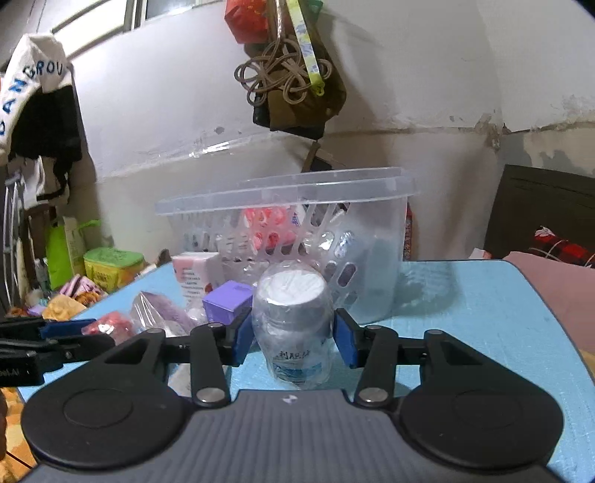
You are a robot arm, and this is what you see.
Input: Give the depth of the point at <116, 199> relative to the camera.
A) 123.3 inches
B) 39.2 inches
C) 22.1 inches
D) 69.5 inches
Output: B
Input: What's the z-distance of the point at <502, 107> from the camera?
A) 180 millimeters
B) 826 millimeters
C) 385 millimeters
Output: B
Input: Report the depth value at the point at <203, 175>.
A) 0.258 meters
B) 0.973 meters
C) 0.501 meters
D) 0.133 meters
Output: B
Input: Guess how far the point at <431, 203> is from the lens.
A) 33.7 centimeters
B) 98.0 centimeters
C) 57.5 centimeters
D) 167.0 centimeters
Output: B
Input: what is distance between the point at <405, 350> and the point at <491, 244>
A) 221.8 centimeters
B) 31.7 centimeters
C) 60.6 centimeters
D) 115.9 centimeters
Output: D
